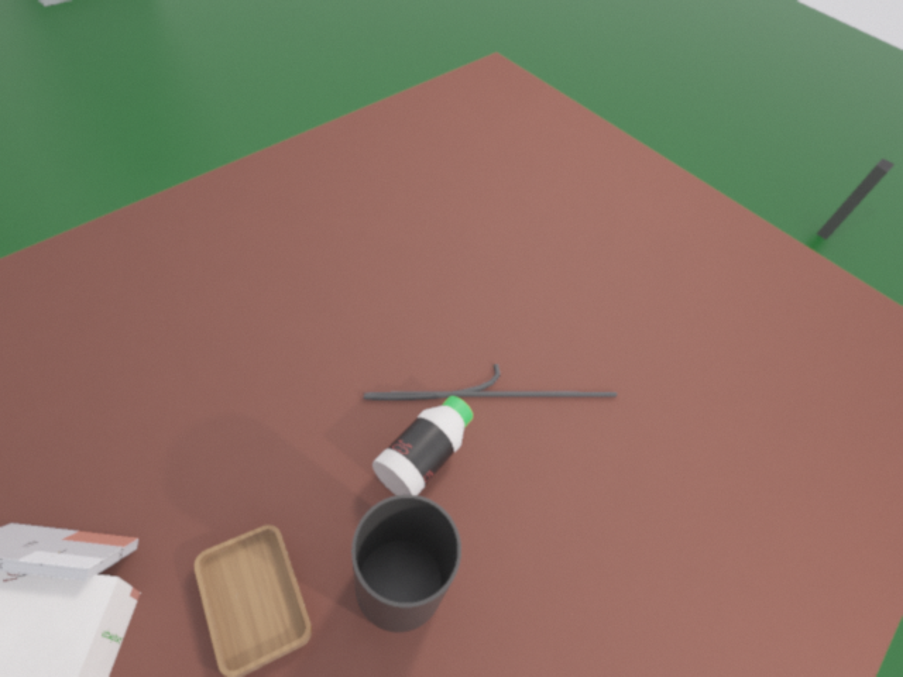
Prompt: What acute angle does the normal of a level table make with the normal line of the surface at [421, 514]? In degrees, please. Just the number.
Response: 90

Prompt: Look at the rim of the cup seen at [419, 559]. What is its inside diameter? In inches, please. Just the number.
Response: 2.8

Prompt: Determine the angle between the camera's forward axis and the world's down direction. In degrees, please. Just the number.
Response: 36

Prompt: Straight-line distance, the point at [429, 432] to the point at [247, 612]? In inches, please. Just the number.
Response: 7.9

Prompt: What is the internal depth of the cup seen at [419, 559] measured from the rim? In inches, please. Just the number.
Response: 4.0

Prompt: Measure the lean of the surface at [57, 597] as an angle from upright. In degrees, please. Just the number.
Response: 90

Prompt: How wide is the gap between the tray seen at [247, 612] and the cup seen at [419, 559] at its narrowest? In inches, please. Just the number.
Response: 1.5

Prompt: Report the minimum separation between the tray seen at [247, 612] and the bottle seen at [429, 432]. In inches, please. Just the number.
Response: 3.7

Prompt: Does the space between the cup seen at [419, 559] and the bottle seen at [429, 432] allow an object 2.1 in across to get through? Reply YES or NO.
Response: NO.

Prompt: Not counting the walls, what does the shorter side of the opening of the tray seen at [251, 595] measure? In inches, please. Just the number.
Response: 2.4

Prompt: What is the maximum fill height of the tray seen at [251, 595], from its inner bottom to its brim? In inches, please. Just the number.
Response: 0.4

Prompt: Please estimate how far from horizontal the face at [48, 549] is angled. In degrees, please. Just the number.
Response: 57

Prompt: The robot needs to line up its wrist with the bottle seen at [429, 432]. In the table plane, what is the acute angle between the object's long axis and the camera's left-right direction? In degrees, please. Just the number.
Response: 51

